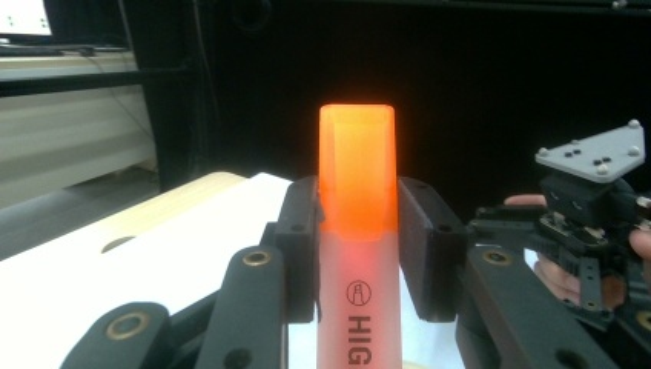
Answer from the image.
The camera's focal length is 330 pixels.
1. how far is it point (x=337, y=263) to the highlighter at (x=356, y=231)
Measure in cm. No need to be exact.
1 centimetre
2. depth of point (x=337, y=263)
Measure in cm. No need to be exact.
9 centimetres
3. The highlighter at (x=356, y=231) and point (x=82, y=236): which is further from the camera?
point (x=82, y=236)
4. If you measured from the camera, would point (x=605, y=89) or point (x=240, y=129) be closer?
point (x=605, y=89)
